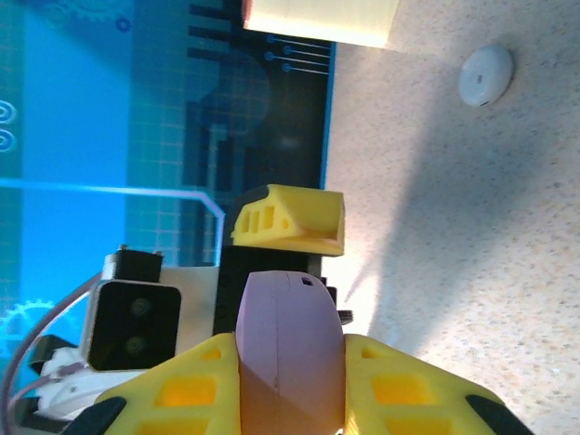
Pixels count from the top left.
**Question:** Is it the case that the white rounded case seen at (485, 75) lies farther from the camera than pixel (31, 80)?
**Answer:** no

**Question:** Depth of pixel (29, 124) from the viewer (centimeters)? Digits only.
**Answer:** 69

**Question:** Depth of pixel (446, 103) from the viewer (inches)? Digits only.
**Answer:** 15

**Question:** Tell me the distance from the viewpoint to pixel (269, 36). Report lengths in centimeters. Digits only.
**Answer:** 78

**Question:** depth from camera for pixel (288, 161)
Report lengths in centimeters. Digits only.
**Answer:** 81

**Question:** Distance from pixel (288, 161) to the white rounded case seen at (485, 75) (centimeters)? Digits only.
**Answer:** 54

